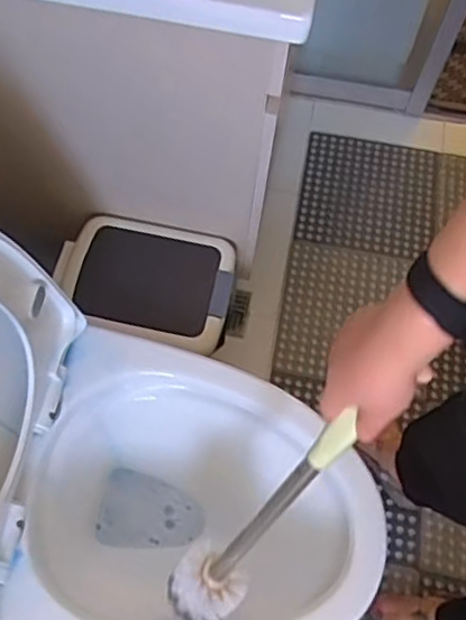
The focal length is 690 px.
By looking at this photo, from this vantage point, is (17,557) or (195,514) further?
(195,514)

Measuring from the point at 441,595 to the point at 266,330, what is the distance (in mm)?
540

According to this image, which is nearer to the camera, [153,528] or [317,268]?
[153,528]

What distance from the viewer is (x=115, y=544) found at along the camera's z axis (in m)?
1.01

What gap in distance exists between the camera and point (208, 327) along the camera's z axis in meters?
1.00

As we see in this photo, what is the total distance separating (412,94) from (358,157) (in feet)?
0.75

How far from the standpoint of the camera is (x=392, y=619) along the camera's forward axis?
1.13 meters

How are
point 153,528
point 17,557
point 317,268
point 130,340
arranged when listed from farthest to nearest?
point 317,268
point 153,528
point 130,340
point 17,557

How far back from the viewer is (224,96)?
769 millimetres

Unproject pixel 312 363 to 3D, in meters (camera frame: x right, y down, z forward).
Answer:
(0.154, 0.102, 1.374)

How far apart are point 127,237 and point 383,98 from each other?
86.8cm

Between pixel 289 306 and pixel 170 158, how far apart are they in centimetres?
56.8

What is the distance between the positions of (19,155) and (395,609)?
902 millimetres

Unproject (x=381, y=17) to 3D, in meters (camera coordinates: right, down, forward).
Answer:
(0.328, -0.648, 1.486)

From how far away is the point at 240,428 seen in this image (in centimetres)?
97.9

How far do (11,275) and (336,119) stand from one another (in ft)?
3.70

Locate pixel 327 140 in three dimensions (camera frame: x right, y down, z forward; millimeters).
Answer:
(218, -394, 1578)

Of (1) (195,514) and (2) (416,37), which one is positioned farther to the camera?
(2) (416,37)

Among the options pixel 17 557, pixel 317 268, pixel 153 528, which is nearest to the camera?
pixel 17 557

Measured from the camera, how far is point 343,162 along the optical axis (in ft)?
5.14

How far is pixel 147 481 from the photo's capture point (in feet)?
3.45

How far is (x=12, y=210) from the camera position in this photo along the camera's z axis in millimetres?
1103

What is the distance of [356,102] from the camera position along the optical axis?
1.63m
